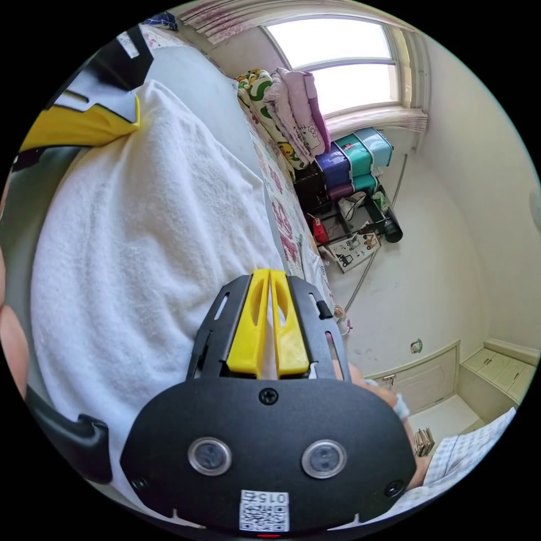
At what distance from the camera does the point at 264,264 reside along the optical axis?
0.434 m
